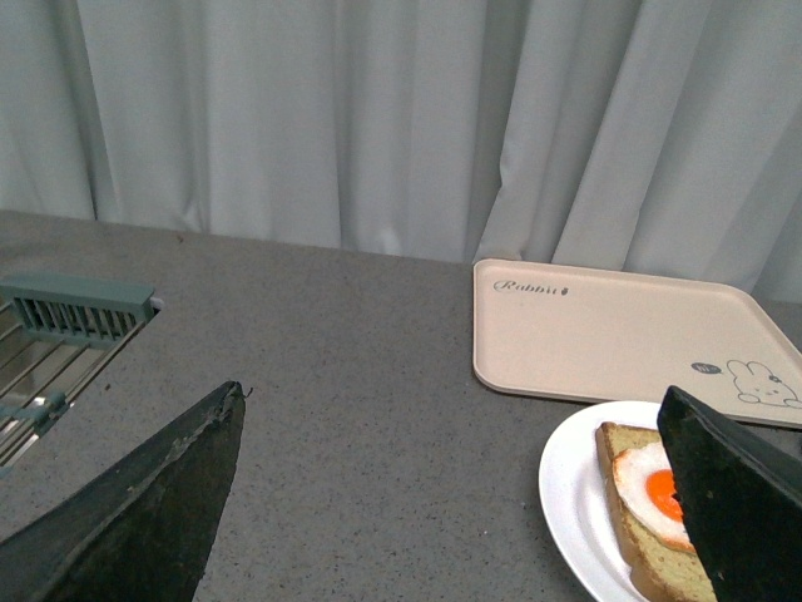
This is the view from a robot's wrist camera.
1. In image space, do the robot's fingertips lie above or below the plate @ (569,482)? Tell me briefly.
In the photo, the robot's fingertips are above the plate @ (569,482).
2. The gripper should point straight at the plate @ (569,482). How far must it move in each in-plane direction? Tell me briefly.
Just 12.1 cm right and 24.3 cm down.
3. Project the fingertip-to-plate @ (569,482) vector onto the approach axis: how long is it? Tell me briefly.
Close to 18.8 cm.
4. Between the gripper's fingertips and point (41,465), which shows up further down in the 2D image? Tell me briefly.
Point (41,465) is further down in the 2D image.
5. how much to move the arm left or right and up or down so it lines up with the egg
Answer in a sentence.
Slide 16.6 cm right and 23.3 cm down.
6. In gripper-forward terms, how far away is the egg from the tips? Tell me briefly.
18.7 cm ahead.
